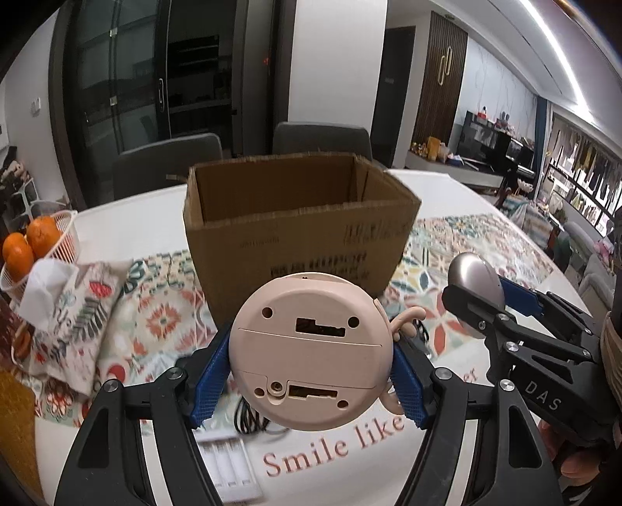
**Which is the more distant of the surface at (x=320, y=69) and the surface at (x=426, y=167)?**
Comparing the surface at (x=320, y=69) with the surface at (x=426, y=167), the object at greater depth is the surface at (x=426, y=167).

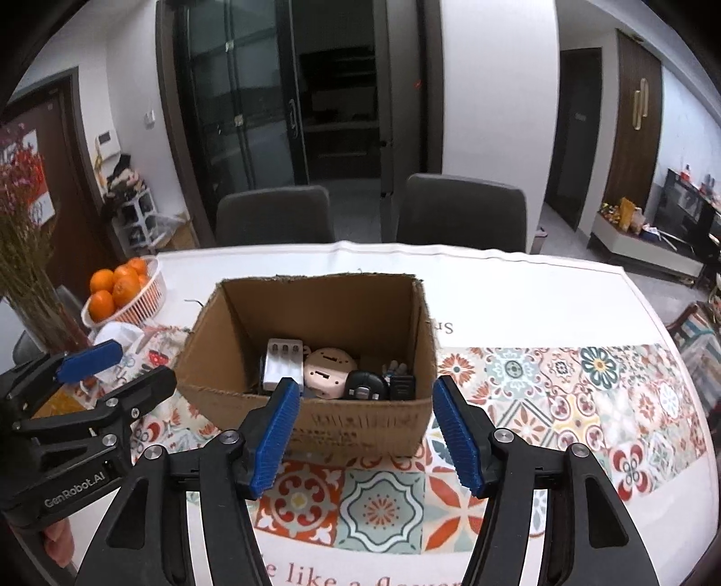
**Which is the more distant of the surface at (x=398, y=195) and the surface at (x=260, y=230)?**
Comparing the surface at (x=398, y=195) with the surface at (x=260, y=230), the object at greater depth is the surface at (x=398, y=195).

